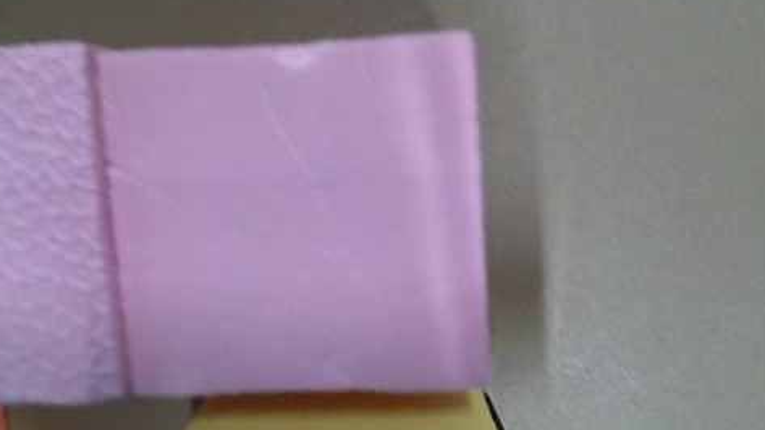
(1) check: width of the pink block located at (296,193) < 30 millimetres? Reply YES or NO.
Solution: NO
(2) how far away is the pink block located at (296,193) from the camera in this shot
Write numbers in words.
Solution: one hundred three millimetres
